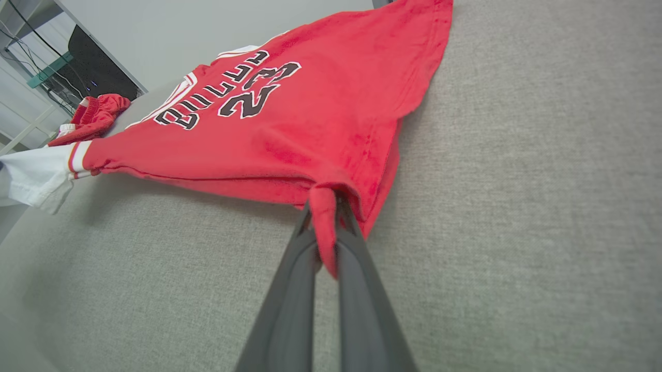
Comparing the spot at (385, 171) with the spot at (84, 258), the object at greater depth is the spot at (84, 258).
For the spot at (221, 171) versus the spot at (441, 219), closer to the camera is the spot at (441, 219).
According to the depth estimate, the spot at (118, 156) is 9.0 in from the camera.
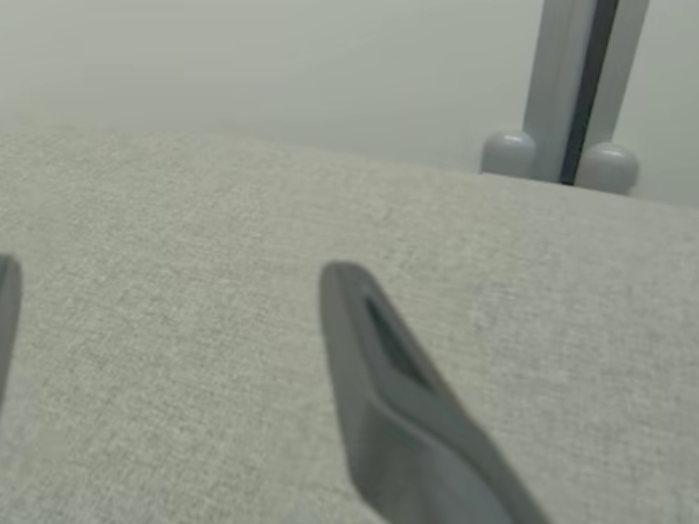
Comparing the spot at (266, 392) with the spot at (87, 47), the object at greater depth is the spot at (87, 47).
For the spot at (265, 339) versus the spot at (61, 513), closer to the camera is the spot at (61, 513).
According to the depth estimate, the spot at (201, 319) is 10.3 in from the camera.
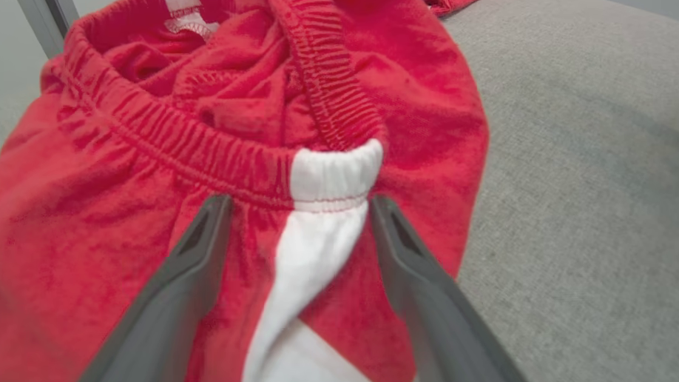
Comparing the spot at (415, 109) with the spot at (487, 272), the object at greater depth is the spot at (487, 272).
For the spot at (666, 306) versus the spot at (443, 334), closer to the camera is the spot at (443, 334).
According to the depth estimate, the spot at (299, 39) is 4.7 in from the camera.
